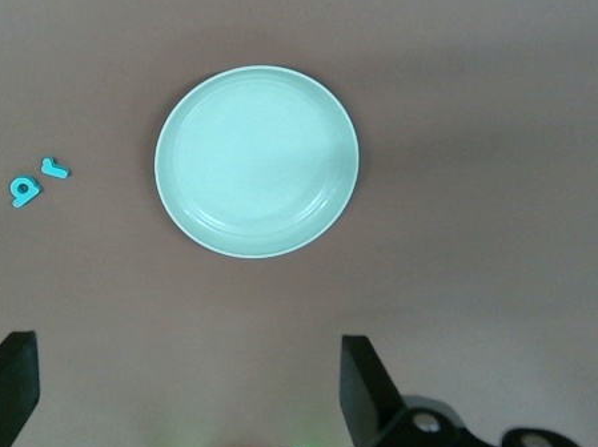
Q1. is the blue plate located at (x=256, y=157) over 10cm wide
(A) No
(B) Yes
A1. (B) Yes

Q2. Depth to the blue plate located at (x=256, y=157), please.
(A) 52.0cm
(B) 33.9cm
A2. (A) 52.0cm

